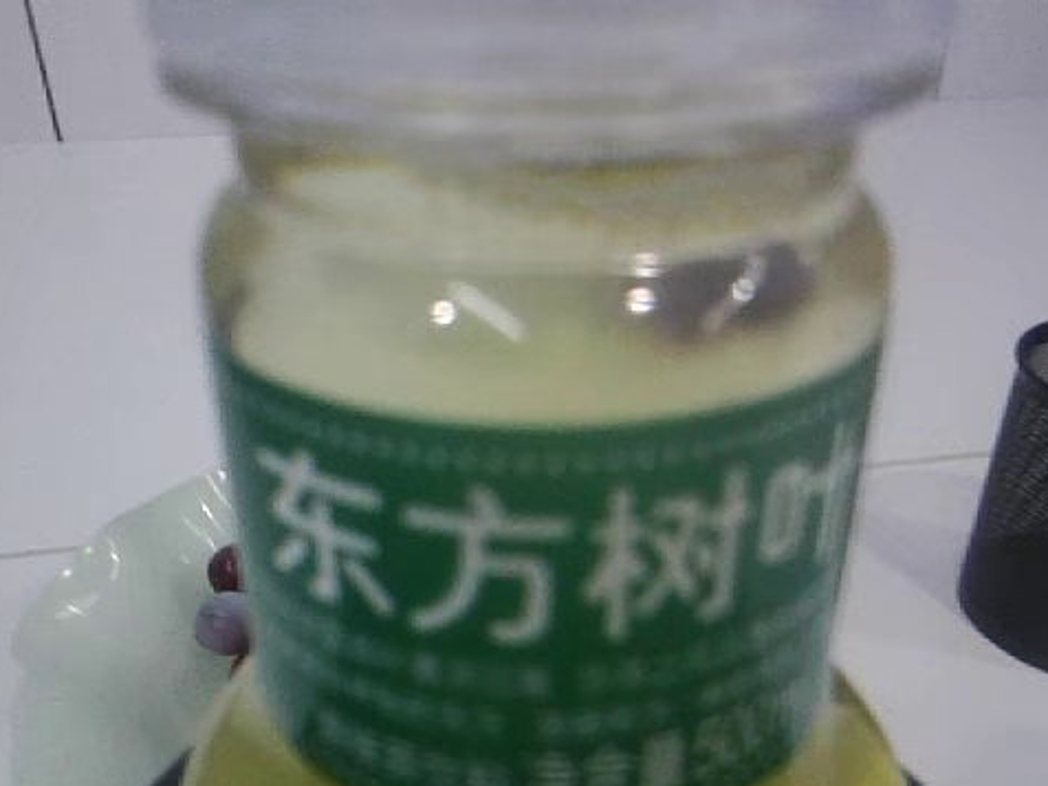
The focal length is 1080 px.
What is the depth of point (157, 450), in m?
0.526
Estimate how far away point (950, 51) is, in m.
1.007
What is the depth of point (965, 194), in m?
0.832
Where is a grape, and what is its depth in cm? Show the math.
Location: (221, 621)
Edges: (221, 593), (221, 652)
Size in pixels = 652 - 593 = 59 px
Physical size: about 1.8 cm
Depth = focal length * physical size / size in pixels = 1080 * 1.8 / 59 = 32.9 cm
